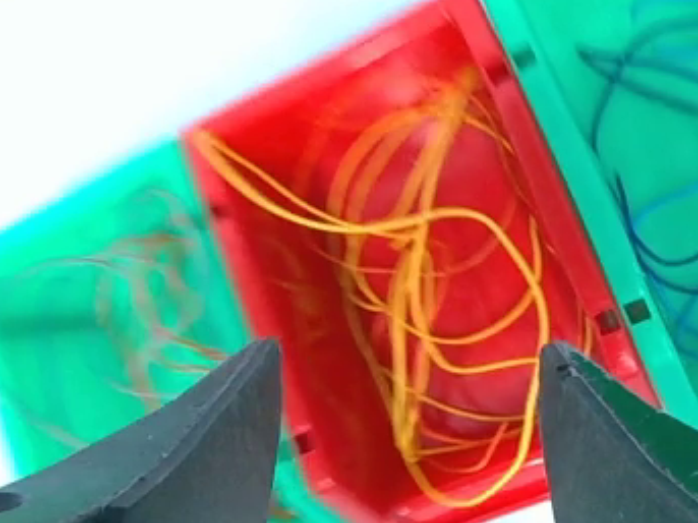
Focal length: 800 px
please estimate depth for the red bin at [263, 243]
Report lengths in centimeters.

30 centimeters

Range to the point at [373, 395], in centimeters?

33 centimeters

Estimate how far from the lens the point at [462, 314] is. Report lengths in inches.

13 inches

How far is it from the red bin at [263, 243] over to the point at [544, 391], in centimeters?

18 centimeters

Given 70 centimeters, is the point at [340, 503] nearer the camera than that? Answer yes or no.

yes

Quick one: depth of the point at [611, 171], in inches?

12 inches

